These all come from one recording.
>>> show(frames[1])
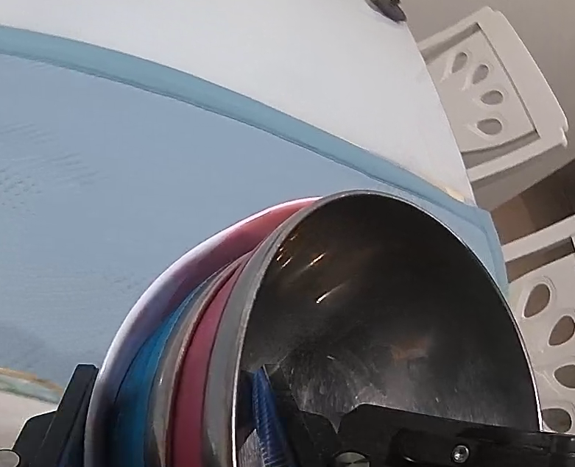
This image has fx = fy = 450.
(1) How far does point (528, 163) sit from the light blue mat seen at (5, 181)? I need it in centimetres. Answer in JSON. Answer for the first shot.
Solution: {"estimate_cm": 69.9}
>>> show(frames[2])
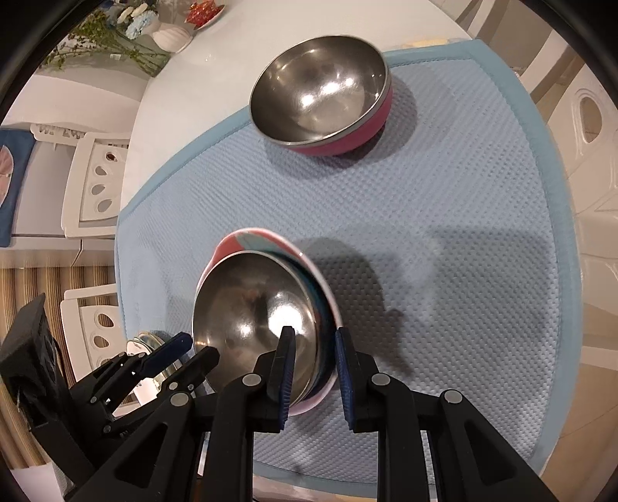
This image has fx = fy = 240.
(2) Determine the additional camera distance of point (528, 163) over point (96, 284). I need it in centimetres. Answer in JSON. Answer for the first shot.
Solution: {"estimate_cm": 41.2}
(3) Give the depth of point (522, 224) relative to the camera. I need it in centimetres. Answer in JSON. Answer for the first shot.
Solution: {"estimate_cm": 238.6}
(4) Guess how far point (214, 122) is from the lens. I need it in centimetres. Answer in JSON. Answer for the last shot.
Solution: {"estimate_cm": 27.5}
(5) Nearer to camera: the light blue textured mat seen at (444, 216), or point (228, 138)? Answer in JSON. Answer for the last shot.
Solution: {"estimate": "light blue textured mat seen at (444, 216)"}
